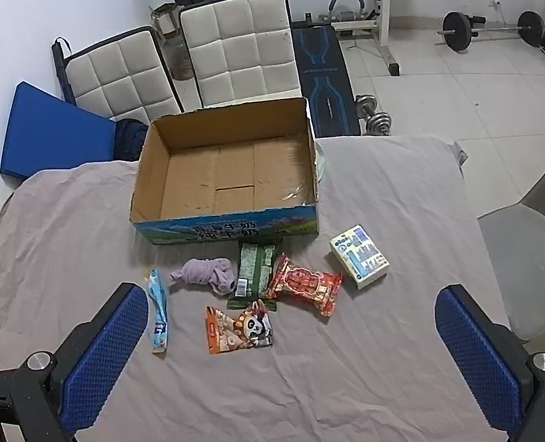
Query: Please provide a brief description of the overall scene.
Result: A table draped in a pale grey cloth holds an open cardboard box, with an assortment of colourful packets, a small carton and a bundled cloth-like item in front of it. Chairs with pale cushioned panels stand behind the table, and exercise equipment is visible on the tiled floor beyond. Two blue-padded gripper fingers extend into view from the lower left and lower right.
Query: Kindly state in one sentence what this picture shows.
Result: The picture shows an open, empty cardboard box and several small packaged items on a cloth-covered table, with two blue-padded gripper fingers in the foreground.
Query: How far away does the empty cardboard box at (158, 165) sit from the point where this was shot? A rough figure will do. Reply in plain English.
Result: 28 inches from the camera.
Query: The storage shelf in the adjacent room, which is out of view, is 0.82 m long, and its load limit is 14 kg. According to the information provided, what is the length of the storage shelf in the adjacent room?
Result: The storage shelf is 0.82 m long.
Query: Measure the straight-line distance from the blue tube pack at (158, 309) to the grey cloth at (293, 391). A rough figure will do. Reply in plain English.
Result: About 11 inches apart.
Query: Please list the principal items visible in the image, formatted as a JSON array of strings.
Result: ["open cardboard box", "slim blue packet", "bundled greyish-purple cloth-like item", "green packet", "red packet", "orange packet", "small white and blue carton", "cloth-covered table", "chairs", "barbell", "dumbbells", "blue gripper fingers"]
